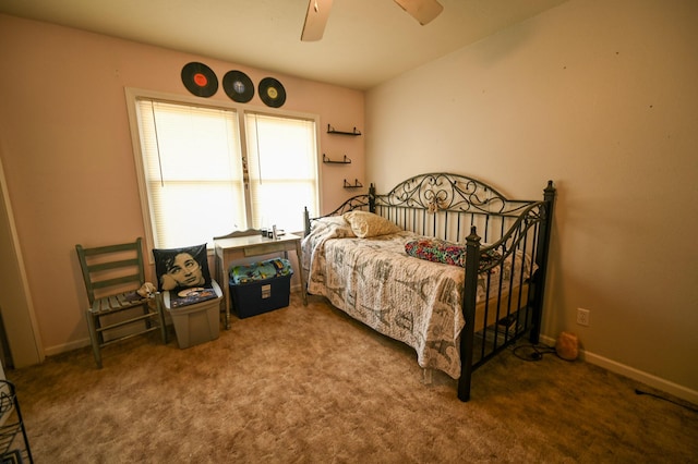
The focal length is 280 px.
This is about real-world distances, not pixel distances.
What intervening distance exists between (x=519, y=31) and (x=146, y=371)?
3650 millimetres

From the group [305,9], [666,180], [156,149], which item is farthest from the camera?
[156,149]

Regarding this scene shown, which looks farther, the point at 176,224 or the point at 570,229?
the point at 176,224

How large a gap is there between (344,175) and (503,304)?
237cm

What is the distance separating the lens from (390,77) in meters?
3.18

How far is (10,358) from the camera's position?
2.02 m

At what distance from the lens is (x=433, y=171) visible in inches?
113

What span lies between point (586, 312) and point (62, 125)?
13.2 ft

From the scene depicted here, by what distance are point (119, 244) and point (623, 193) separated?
12.1 feet

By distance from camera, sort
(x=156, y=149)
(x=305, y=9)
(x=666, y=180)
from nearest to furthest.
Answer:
(x=666, y=180), (x=305, y=9), (x=156, y=149)

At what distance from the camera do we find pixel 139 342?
231cm

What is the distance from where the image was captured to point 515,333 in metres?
2.12

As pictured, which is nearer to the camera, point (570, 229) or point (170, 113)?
point (570, 229)

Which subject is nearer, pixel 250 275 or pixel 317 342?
pixel 317 342

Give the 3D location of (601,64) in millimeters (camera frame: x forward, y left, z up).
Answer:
(1756, -1585, 1051)

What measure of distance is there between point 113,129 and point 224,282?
1.52 metres

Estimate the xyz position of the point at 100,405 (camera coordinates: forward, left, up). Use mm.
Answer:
(1658, 1471, -1031)

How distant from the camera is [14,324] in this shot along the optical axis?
199cm

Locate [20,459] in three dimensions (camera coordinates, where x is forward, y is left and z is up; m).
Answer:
(1.00, 1.17, -0.81)

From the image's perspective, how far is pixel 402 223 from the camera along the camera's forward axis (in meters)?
3.31

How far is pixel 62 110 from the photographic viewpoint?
2.07 m

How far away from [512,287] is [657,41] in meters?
1.60

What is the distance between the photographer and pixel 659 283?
1670 millimetres
